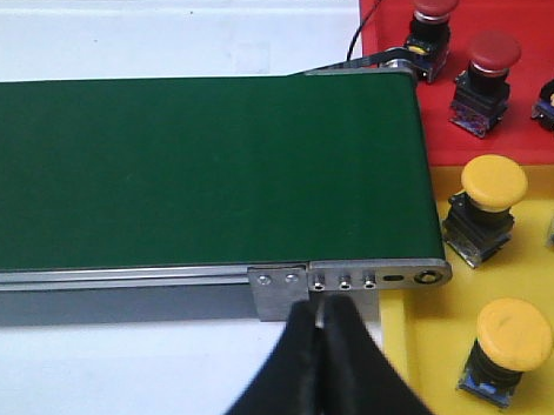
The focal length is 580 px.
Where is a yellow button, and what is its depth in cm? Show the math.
Location: (514, 334)
Endpoints: (490, 358), (538, 310)
Size in pixels = √((538 - 490)² + (358 - 310)²) = 68 px
Physical size ≈ 3.6 cm
Distance = focal length · physical size / size in pixels = 580 · 3.6 / 68 = 30.7 cm
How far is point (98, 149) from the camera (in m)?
0.37
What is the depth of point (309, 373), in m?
0.09
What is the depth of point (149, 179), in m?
0.35
